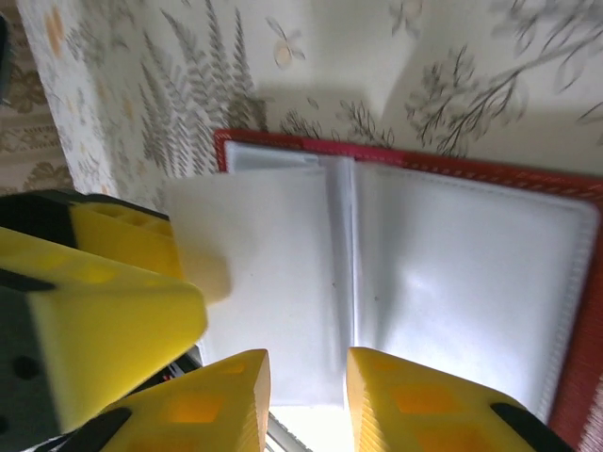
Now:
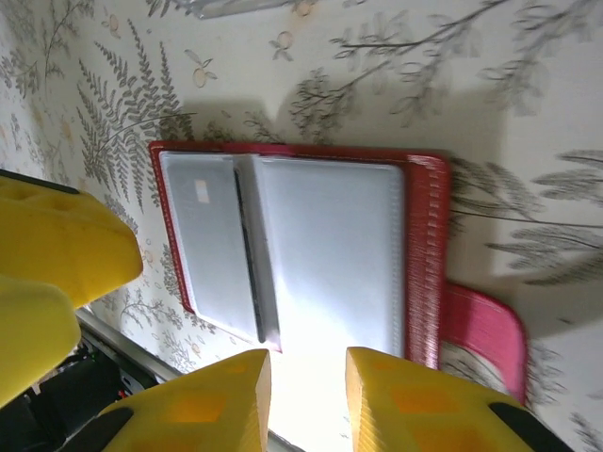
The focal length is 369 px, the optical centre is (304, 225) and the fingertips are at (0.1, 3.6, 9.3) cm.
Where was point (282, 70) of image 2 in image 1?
[401, 48]
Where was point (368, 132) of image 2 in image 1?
[533, 145]
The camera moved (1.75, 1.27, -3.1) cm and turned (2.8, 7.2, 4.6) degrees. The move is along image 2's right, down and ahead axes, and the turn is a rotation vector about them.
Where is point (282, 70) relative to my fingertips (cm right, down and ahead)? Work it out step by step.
In image 1: (401, 48)
Lens distortion: small
Corrected for the turn = (401, 48) rotated by (-2.8, -7.2, -4.6) degrees = (338, 68)
Parallax in x = 338 − 282 = 56 px
Pixels from centre = 338 − 304 = 34 px
Depth = (focal length × move right − pixels from centre × move ahead) ÷ parallax = (369 × 1.75 − 34 × (-3.1)) ÷ 56 = (645.75 − (-105.4)) ÷ 56 = 751.15 ÷ 56 = 13.4 cm
Right of the camera = (x − centre x) × depth ÷ focal length = (282 − 304) × 13.4 ÷ 369 = -0.8 cm
Down from the camera = (y − centre y) × depth ÷ focal length = (70 − 225) × 13.4 ÷ 369 = -5.6 cm
From the fingertips = (right, down, depth) − fingertips = (-0.8, -5.6, 13.4) − (0.1, 3.6, 9.3) = (-0.9, -9.2, 4.1) cm
Between the fingers? no
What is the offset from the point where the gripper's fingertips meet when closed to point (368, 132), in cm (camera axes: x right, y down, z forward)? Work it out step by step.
In image 1: (533, 145)
Lens distortion: small
Corrected for the turn = (533, 145) rotated by (-2.8, -7.2, -4.6) degrees = (466, 153)
Parallax in x = 466 − 368 = 98 px
Pixels from centre = 466 − 304 = 162 px
Depth = (focal length × move right − pixels from centre × move ahead) ÷ parallax = (369 × 1.75 − 162 × (-3.1)) ÷ 98 = (645.75 − (-502.2)) ÷ 98 = 1147.95 ÷ 98 = 11.7 cm
Right of the camera = (x − centre x) × depth ÷ focal length = (368 − 304) × 11.7 ÷ 369 = 2.0 cm
Down from the camera = (y − centre y) × depth ÷ focal length = (132 − 225) × 11.7 ÷ 369 = -2.9 cm
From the fingertips = (right, down, depth) − fingertips = (2.0, -2.9, 11.7) − (0.1, 3.6, 9.3) = (1.9, -6.5, 2.4) cm
Between the fingers? no
